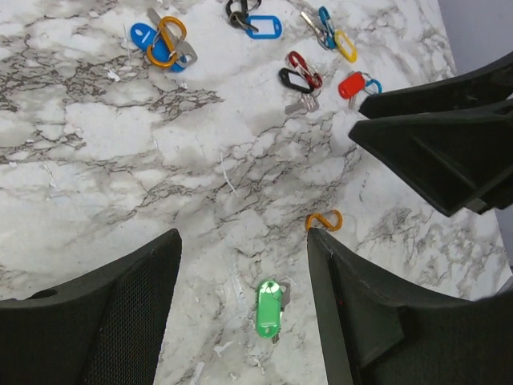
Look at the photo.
Prompt: If the end effector travels 0.6 metres straight along where it's pointed, does it stop short of the red tag at (353, 84)? (yes/no)
Response: No

Prompt: so is the red tag at (353, 84) left of the tool tip or what
(yes/no)
Response: No

